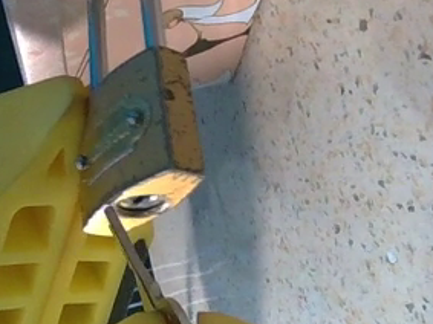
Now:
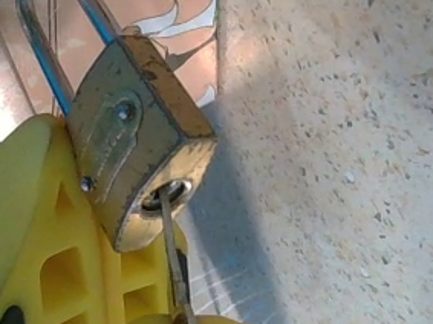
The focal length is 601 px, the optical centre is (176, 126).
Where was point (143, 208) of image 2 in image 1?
moved
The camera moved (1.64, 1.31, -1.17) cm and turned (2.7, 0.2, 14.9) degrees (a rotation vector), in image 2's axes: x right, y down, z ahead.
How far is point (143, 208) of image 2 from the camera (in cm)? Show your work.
Same point in image 1: it moved, so can't triangulate
Depth by eye ≈ 10.4 cm
